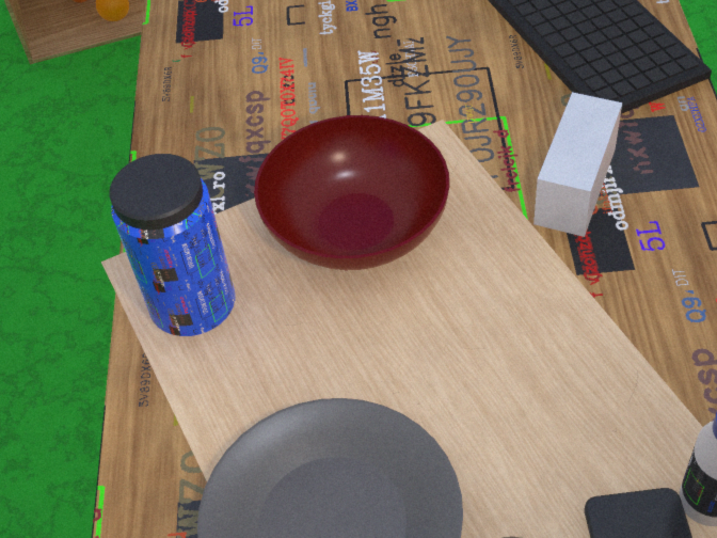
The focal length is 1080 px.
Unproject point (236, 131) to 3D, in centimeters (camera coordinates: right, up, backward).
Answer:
(-12.0, 13.5, -106.5)

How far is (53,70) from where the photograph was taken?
8.496 ft

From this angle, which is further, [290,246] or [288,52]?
[288,52]

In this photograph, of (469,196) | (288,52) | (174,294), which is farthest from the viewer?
(288,52)

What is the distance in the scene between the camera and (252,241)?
3.195 feet

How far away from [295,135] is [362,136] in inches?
2.52

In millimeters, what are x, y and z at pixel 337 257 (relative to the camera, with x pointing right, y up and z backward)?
(-17, 9, -884)

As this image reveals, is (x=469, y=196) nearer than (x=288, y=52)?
Yes

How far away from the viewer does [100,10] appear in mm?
2632

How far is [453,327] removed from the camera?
2.947 feet

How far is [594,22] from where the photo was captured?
1105 mm

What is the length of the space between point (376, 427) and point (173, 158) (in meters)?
0.26

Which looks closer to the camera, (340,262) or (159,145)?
(340,262)

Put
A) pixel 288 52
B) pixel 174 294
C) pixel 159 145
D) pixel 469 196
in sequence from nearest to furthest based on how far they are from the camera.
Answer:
pixel 174 294
pixel 469 196
pixel 159 145
pixel 288 52

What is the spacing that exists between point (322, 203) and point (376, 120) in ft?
0.30

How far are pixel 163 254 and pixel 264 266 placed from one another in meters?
0.15

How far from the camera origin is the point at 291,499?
80.6 cm

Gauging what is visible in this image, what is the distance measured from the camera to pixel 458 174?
100.7 centimetres

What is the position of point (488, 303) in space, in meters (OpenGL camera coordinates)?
(0.110, -0.029, -0.911)

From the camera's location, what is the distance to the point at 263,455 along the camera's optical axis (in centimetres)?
82.1

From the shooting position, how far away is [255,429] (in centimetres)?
82.6

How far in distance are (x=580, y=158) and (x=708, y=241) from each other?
0.445ft

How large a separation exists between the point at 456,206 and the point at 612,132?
0.508ft
